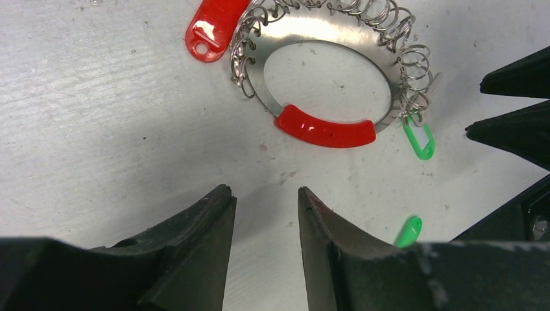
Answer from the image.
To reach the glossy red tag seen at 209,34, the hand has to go left.
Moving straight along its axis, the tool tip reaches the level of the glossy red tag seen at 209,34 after 6.7 cm.
